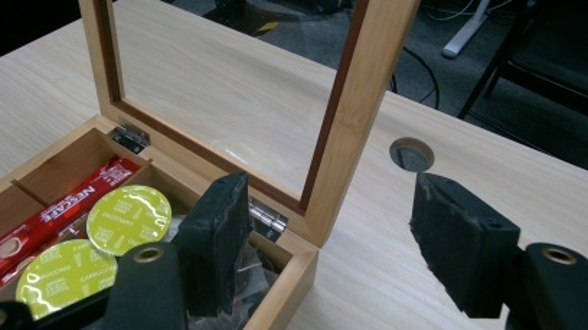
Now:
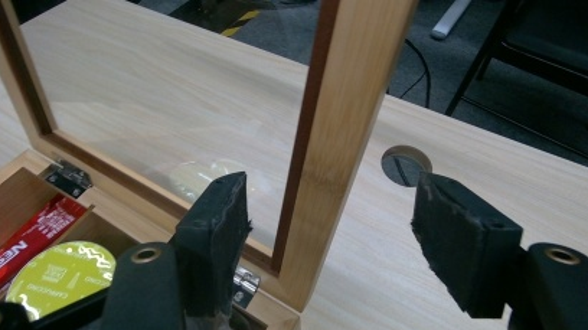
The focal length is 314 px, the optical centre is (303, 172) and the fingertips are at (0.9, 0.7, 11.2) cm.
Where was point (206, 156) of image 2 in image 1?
[236, 136]
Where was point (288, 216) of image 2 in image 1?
[317, 163]
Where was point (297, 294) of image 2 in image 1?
[318, 230]
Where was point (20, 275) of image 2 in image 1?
[96, 206]
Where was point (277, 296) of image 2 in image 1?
[301, 234]
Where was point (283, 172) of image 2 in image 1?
[303, 153]
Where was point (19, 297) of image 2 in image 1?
[96, 222]
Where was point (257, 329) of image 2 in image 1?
[285, 255]
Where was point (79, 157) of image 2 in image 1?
[143, 120]
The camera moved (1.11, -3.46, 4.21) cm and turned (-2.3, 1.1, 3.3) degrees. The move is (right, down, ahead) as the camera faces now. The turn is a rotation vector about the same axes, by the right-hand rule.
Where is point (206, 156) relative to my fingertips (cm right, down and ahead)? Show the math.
In image 1: (236, 136)
Lens distortion: small
Corrected for the turn = (236, 136) rotated by (2.3, -1.1, -3.3) degrees = (227, 127)
Parallax in y = 127 - 156 = -29 px
Pixels from centre = 127 - 172 = -45 px
Depth = (focal length * move down - pixels from centre * move ahead) / parallax = (314 * (-3.46) - (-45) * 4.21) / (-29) = (-1086.44 - (-189.45)) / (-29) = -896.99 / (-29) = 30.9 cm
Right of the camera = (x - centre x) * depth / focal length = (206 - 303) * 30.9 / 314 = -9.5 cm
Down from the camera = (y - centre y) * depth / focal length = (156 - 172) * 30.9 / 314 = -1.6 cm
From the fingertips = (right, down, depth) - fingertips = (-9.5, -1.6, 30.9) - (0.9, 0.7, 11.2) = (-10.4, -2.3, 19.7) cm
Between the fingers? no
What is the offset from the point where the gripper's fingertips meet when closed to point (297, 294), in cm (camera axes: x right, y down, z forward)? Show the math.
In image 1: (318, 230)
Lens distortion: small
Corrected for the turn = (318, 230) rotated by (2.3, -1.1, -3.3) degrees = (315, 216)
Parallax in y = 216 - 294 = -78 px
Pixels from centre = 216 - 172 = 44 px
Depth = (focal length * move down - pixels from centre * move ahead) / parallax = (314 * (-3.46) - 44 * 4.21) / (-78) = (-1086.44 - 185.24) / (-78) = -1271.68 / (-78) = 16.3 cm
Right of the camera = (x - centre x) * depth / focal length = (297 - 303) * 16.3 / 314 = -0.3 cm
Down from the camera = (y - centre y) * depth / focal length = (294 - 172) * 16.3 / 314 = 6.3 cm
From the fingertips = (right, down, depth) - fingertips = (-0.3, 6.3, 16.3) - (0.9, 0.7, 11.2) = (-1.2, 5.6, 5.1) cm
Between the fingers? no
